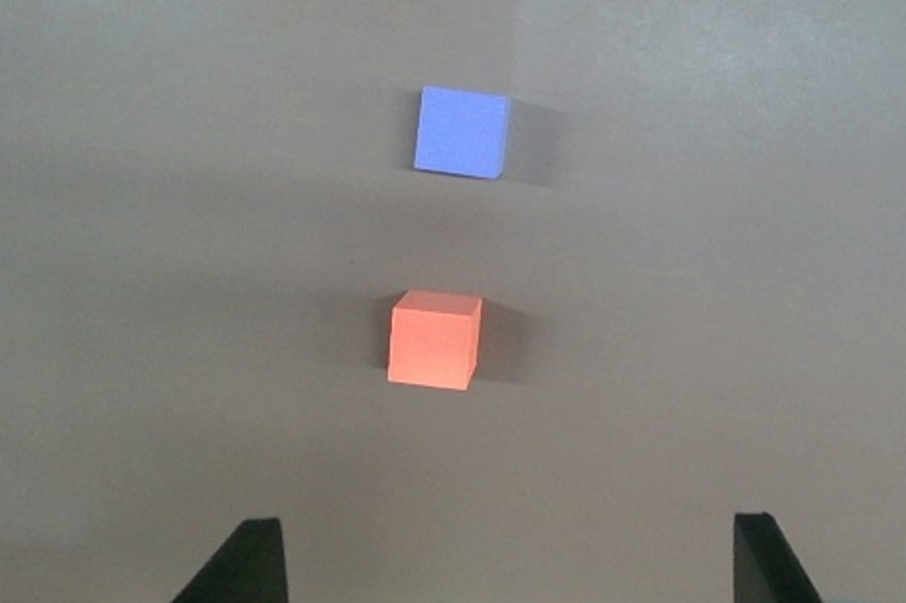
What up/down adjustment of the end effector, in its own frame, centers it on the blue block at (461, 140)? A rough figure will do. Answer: up: 94 millimetres
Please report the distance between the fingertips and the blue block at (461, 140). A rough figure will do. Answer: ~421 millimetres
